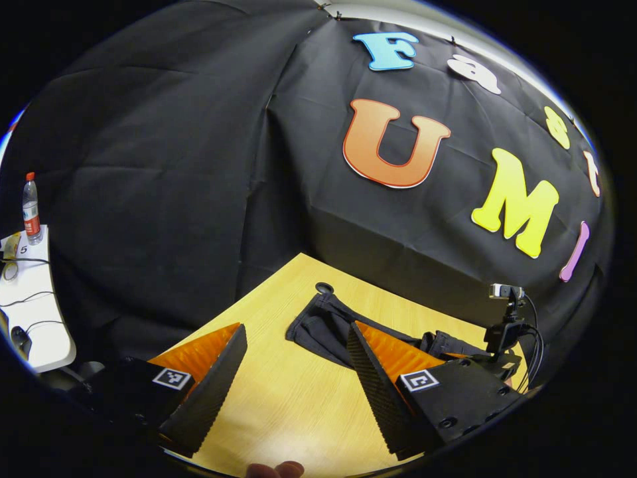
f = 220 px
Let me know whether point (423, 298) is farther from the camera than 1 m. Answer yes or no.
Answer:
No
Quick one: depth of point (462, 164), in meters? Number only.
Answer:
0.477
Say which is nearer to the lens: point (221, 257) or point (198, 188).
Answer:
point (198, 188)
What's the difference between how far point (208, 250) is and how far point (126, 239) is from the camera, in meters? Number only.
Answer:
0.217
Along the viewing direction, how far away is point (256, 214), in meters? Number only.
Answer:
0.711
